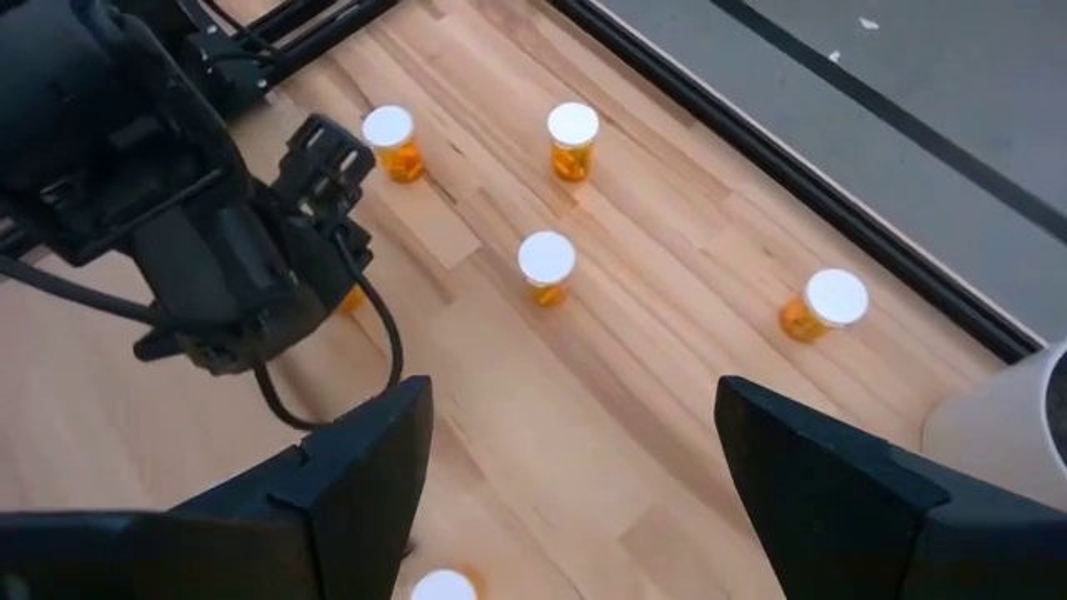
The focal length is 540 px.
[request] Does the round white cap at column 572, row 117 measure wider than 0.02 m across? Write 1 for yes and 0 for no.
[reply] 1
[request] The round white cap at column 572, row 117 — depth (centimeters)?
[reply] 48.0 cm.
